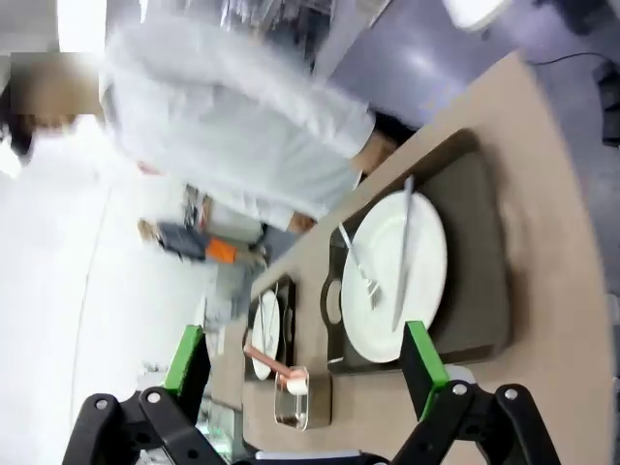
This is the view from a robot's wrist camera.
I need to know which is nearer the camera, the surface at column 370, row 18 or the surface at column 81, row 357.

the surface at column 370, row 18

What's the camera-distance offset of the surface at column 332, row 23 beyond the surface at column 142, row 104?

~10.6 feet

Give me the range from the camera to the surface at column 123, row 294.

~15.4 feet

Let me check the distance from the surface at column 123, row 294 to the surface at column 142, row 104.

~16.0 feet

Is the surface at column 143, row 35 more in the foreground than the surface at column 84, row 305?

yep

